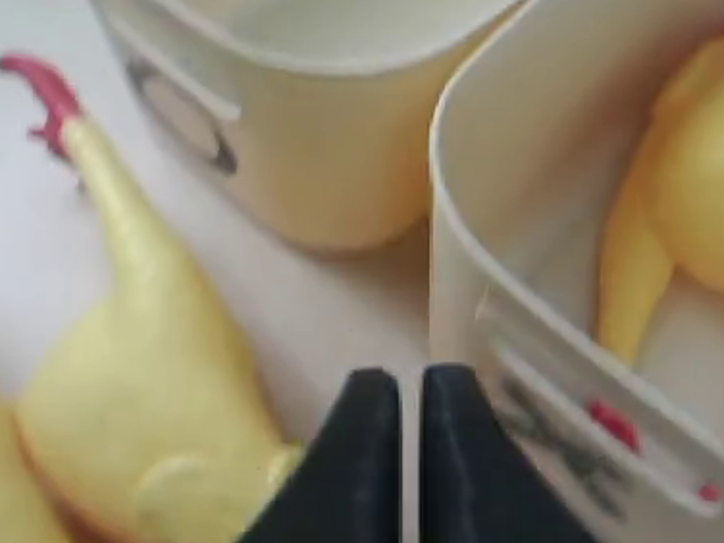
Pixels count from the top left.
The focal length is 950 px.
Between the surface at column 620, row 128 and the surface at column 493, row 351, the object deeper in the scene is the surface at column 620, row 128.
In the comparison between the surface at column 220, row 183 and the surface at column 316, row 180, the closer to the camera is the surface at column 316, row 180.
The range from the camera to the surface at column 584, row 251 is 393 mm.
Looking at the surface at column 51, row 490 and the surface at column 663, row 255, the camera sits closer to the surface at column 51, row 490.
As the crow flies, the surface at column 663, row 255 to the surface at column 316, row 180 is 139 mm.
In the real scene, the surface at column 584, row 251 and the surface at column 220, row 183 are separated by 154 mm, point to point.
